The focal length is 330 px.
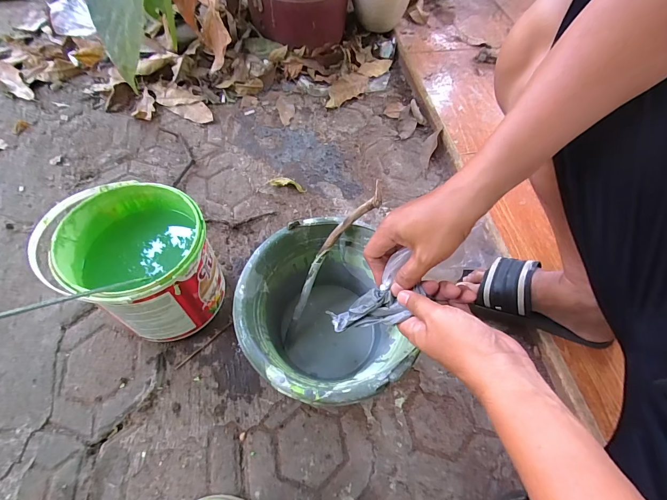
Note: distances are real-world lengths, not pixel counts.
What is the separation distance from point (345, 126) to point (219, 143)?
31.1 cm

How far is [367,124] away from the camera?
84.2 centimetres

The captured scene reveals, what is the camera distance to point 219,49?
28.27 inches

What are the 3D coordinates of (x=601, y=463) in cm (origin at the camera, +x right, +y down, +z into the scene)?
(16.5, 13.1, 20.2)

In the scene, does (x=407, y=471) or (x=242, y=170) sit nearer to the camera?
(x=407, y=471)

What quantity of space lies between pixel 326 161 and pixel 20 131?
0.708 meters

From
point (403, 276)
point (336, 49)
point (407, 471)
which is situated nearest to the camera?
point (403, 276)

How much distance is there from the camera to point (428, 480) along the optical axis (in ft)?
1.546

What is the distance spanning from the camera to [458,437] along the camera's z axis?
499mm

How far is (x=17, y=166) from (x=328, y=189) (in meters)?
0.672

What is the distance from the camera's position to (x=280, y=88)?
894mm

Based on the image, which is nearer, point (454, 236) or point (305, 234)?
point (454, 236)

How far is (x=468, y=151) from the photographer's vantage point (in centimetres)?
75.1

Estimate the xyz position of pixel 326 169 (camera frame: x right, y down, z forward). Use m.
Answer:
(-0.015, -0.185, 0.759)

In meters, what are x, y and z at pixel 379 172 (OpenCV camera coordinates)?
(0.106, -0.179, 0.762)

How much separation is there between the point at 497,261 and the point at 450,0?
99.2 centimetres

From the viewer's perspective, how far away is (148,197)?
50.1cm

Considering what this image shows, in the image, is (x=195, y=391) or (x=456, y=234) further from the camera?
(x=195, y=391)

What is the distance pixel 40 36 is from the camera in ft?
3.107

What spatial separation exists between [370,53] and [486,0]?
20.37 inches

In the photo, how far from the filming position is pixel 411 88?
2.993 ft

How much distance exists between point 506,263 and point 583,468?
0.430 meters

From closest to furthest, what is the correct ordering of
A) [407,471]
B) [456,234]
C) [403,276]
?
[456,234] < [403,276] < [407,471]
